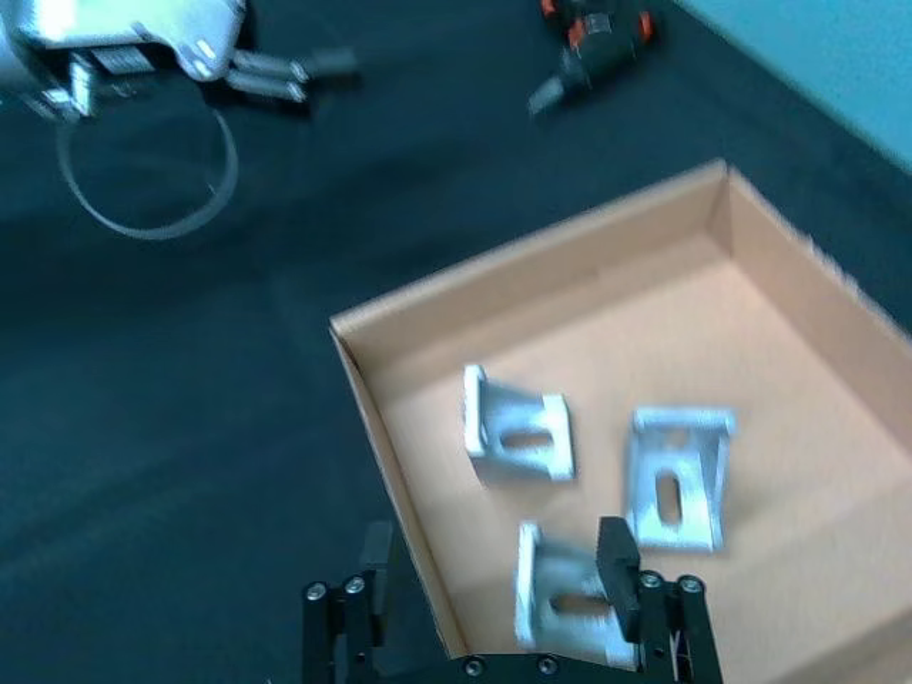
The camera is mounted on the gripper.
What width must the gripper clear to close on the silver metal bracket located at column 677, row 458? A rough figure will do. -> 4 cm.
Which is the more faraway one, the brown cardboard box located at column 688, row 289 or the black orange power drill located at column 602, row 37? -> The black orange power drill.
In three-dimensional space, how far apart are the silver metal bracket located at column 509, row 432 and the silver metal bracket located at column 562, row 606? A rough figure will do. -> 7 cm.
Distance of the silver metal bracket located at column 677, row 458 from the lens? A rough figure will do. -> 23 cm.
